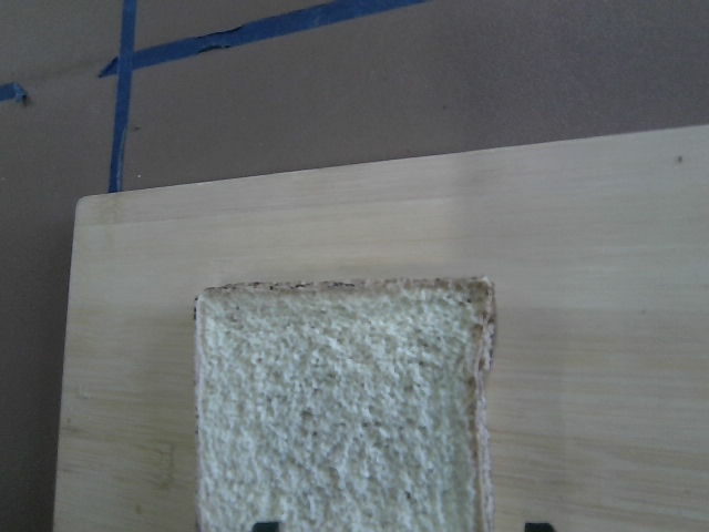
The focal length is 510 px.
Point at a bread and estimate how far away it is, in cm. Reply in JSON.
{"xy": [368, 457], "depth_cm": 16.9}
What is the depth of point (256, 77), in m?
0.239
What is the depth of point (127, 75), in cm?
27.3
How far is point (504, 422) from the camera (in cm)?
16.7
